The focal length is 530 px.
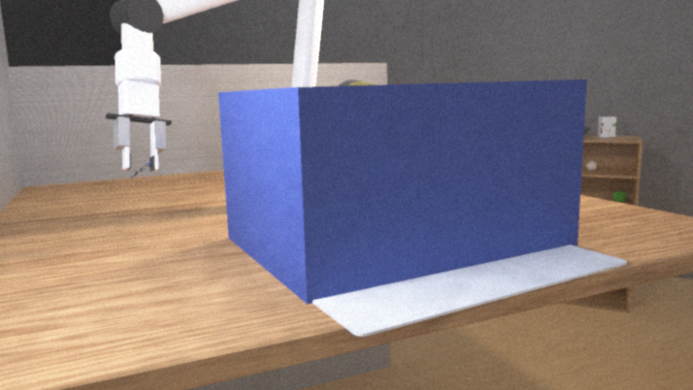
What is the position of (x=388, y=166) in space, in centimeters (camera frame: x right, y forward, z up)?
(4.5, 56.4, 3.0)

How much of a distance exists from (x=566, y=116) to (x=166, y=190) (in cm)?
90.4

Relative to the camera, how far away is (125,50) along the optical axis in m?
0.802

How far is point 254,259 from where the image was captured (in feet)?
2.271

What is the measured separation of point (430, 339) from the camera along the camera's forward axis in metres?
2.141

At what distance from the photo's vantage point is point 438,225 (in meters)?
0.608

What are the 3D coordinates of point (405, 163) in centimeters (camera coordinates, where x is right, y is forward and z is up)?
(6.3, 57.3, 3.4)

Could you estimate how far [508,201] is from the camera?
25.70 inches

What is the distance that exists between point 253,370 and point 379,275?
18.0cm

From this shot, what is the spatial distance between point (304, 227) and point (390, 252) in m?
0.110

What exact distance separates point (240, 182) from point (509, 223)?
13.91 inches

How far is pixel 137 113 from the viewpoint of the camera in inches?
31.52

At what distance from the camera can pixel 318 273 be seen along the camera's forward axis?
544 mm

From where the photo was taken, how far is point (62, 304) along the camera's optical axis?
0.557 m

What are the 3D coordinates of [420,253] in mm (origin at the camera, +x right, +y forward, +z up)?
(84, 602, -67)

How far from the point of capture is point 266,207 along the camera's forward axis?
2.051 feet
